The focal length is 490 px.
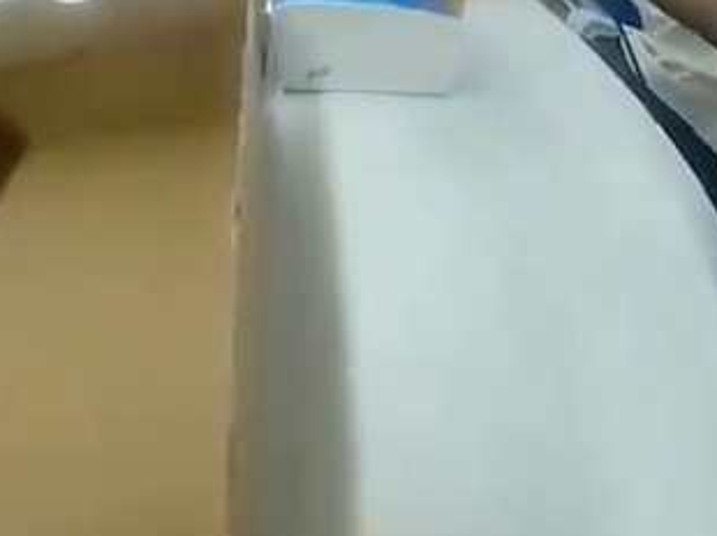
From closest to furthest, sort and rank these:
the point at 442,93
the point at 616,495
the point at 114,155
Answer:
the point at 616,495 < the point at 114,155 < the point at 442,93

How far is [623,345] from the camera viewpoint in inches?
7.01

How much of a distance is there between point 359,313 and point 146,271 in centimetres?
8.0

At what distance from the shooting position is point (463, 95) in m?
0.281

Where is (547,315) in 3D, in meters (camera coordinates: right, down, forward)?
(0.074, 0.015, 0.181)

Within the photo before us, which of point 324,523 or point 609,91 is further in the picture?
point 609,91

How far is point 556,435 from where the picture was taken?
150mm

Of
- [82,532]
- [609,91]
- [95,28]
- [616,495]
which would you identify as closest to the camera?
[82,532]

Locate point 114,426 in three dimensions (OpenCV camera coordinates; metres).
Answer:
(-0.073, 0.047, 0.129)

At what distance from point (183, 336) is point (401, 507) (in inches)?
3.49

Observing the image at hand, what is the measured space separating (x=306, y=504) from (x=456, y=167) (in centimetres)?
16.8

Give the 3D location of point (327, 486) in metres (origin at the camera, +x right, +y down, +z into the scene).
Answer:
(-0.007, 0.062, 0.130)

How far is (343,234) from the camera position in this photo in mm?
194

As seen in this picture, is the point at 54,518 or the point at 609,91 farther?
the point at 609,91

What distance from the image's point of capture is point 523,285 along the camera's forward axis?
18.9 centimetres

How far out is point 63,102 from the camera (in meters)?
0.207

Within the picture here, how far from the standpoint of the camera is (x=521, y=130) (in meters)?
0.265

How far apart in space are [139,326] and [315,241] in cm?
7.4

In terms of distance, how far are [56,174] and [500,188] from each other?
0.213 metres

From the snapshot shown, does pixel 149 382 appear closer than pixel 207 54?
Yes

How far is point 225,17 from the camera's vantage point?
0.193 metres

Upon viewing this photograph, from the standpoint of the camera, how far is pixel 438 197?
0.707 ft

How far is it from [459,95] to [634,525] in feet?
0.778
